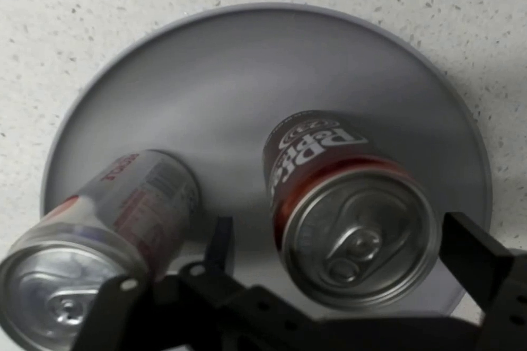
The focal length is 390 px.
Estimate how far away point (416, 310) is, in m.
0.267
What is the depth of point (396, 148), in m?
0.227
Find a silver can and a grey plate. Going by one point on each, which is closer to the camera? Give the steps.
Silver can: at (111, 235), depth ≈ 13.4 cm
Grey plate: at (253, 62), depth ≈ 20.4 cm
Compare the depths: 13.4 < 20.4
Closer: silver can
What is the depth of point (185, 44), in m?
0.194
